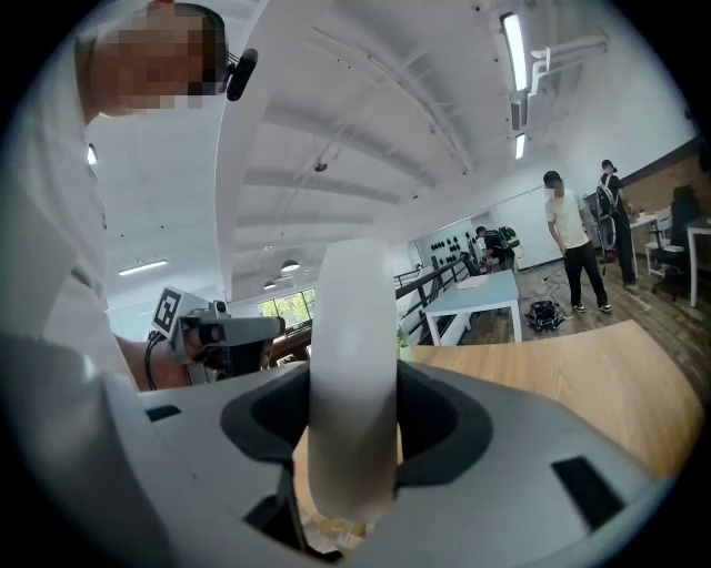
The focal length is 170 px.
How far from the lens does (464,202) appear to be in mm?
4626

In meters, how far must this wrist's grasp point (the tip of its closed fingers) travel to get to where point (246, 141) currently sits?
1.232

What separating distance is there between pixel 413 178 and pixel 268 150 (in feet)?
11.927

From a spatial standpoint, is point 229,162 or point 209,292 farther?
point 209,292

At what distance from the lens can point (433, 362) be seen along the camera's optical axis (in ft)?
2.085

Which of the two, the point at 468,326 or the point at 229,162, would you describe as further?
the point at 468,326

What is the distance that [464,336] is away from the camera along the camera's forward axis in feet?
6.664

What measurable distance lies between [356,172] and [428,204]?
326.3 centimetres

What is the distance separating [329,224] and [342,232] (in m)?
1.247

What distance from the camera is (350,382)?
2.79 inches

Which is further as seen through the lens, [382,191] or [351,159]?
[382,191]

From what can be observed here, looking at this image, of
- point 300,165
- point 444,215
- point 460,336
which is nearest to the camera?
point 460,336

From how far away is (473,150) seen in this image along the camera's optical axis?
3.051 m

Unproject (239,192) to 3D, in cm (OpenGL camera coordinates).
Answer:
(-92.9, 71.5, -109.8)

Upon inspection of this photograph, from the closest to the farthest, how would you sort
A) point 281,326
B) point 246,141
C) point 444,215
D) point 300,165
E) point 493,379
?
point 281,326
point 493,379
point 246,141
point 300,165
point 444,215

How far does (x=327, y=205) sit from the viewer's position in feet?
15.415

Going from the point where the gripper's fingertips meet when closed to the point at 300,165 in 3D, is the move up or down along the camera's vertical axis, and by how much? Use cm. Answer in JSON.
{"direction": "up", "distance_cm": 232.7}

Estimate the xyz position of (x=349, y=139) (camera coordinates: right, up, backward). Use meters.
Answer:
(-0.102, 2.487, -2.415)

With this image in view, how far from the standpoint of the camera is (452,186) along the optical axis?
4732mm

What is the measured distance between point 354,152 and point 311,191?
4.535 ft

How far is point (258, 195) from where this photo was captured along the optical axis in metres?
3.097

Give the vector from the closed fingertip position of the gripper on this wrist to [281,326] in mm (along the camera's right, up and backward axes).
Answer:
(-80, 0, -78)

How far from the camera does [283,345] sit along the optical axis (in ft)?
2.491

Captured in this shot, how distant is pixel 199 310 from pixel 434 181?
21.128 feet

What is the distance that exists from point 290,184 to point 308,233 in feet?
9.134

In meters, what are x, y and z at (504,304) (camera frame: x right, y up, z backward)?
(1.061, -0.165, -0.954)

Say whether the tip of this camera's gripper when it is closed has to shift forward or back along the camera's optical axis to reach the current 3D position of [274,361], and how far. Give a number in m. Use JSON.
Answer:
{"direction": "forward", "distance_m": 0.606}
